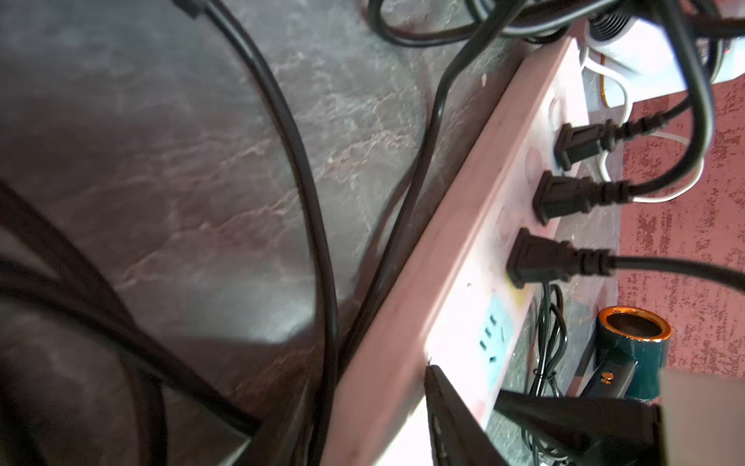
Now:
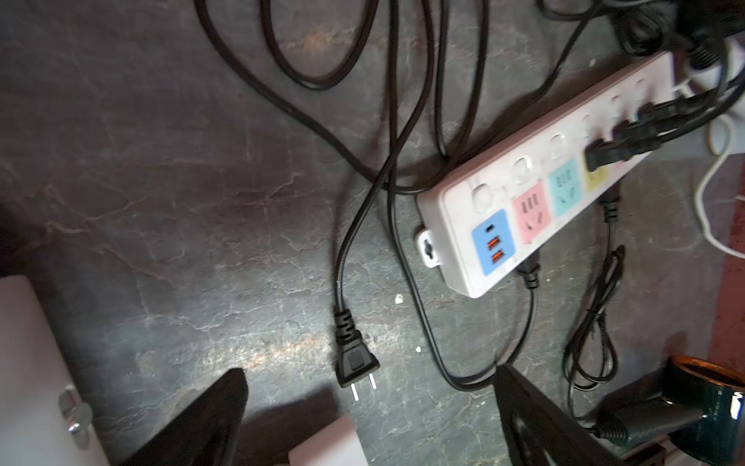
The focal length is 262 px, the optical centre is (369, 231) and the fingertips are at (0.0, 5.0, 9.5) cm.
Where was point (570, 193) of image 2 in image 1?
[501, 338]
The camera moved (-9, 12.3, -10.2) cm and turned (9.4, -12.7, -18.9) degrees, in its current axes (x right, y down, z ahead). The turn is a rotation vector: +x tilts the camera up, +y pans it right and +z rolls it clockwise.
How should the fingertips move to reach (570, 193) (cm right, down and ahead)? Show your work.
Match in image 1: (501, 338)
Lens distortion: small
Corrected for the turn = (501, 338) rotated by (-9.4, 12.7, 18.9) degrees = (540, 472)
Shift in y = 472 - 193 = 279 px
Pixels from centre = 472 - 231 = 241 px
Depth = (focal length * move down - pixels from centre * move ahead) / shift = (262 * 12.3 - 241 * (-10.2)) / 279 = (3222.6 - (-2458.2)) / 279 = 5680.8 / 279 = 20.4 cm
Right of the camera ≈ 15.7 cm
Down from the camera ≈ -2.8 cm
From the fingertips = (right, down, depth) - fingertips = (15.7, -2.8, 20.4) - (0.0, 5.0, 9.5) = (15.7, -7.8, 10.9) cm
Between the fingers? no
